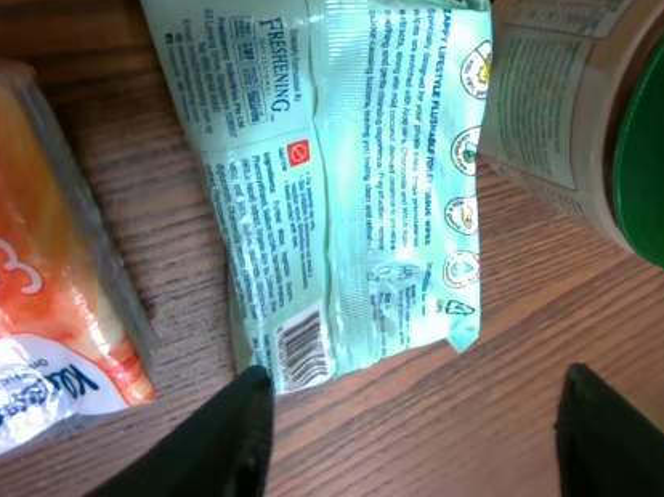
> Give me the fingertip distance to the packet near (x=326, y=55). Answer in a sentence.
The straight-line distance between the gripper tips and the packet near (x=326, y=55) is 6.7 cm.
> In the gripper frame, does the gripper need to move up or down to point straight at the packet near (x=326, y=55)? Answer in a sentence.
In the gripper's own frame, the vertical direction toward the packet near (x=326, y=55) is up.
